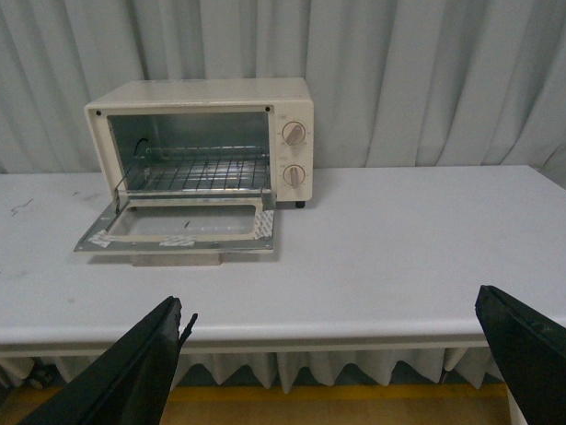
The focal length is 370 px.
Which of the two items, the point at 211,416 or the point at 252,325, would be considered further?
the point at 211,416

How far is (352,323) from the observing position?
1.441ft

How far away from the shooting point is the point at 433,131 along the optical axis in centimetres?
77.1

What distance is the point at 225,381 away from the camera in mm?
1026

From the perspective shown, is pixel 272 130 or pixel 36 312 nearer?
pixel 36 312

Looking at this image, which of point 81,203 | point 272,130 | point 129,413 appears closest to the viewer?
point 129,413

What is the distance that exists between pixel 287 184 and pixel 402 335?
300 millimetres

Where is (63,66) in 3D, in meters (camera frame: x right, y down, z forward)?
(-0.417, -0.276, 0.694)

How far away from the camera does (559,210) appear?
0.688 metres

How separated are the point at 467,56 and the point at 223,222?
56.5 cm

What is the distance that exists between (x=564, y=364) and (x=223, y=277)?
463mm

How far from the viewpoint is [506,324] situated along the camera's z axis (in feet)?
0.287

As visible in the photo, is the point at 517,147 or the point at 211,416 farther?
the point at 211,416

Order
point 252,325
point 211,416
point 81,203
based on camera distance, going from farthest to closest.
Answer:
point 211,416
point 81,203
point 252,325

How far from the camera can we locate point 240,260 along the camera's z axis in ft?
1.801

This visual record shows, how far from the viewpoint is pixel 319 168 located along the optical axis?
32.13 inches

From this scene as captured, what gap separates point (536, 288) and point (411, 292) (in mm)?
171

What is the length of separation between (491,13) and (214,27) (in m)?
0.491

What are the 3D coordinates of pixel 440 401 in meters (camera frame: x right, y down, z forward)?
(0.434, 0.521, 0.994)

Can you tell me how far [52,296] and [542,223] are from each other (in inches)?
31.00

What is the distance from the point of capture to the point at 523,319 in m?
0.083

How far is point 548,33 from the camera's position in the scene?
26.79 inches

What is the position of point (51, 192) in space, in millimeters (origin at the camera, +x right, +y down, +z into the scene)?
(-493, -43, 779)
